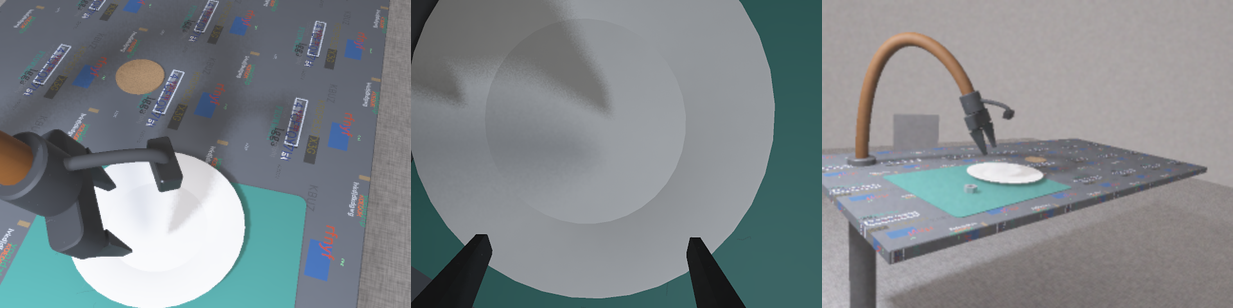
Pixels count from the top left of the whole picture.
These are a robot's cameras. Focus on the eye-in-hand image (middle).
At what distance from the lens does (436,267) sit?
0.229 m

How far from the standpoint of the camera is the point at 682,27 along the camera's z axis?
17.7 cm

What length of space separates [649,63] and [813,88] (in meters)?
0.112

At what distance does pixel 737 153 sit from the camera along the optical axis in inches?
7.16

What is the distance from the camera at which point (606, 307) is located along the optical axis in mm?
219

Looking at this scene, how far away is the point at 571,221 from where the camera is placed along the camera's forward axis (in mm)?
208

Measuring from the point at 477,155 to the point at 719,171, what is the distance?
0.177 metres

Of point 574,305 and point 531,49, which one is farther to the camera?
point 574,305

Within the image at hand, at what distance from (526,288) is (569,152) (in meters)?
0.121

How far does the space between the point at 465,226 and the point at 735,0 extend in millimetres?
244

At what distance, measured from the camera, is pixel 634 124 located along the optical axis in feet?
0.636

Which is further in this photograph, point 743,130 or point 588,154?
point 588,154

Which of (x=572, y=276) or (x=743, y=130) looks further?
(x=572, y=276)

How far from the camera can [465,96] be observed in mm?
199

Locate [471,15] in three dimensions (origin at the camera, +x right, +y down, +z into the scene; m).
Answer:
(-0.100, -0.096, 0.187)

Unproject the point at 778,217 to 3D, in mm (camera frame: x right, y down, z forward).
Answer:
(117, 46, 197)

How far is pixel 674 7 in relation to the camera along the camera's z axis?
175 millimetres
